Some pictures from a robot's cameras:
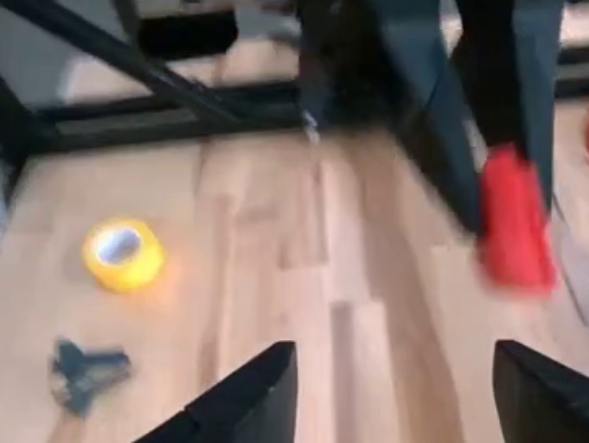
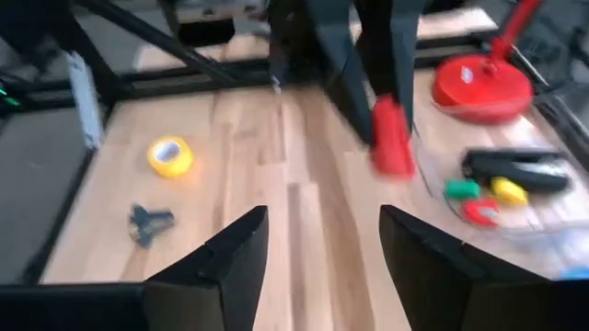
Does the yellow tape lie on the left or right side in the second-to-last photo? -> left
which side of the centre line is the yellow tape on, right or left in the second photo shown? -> left
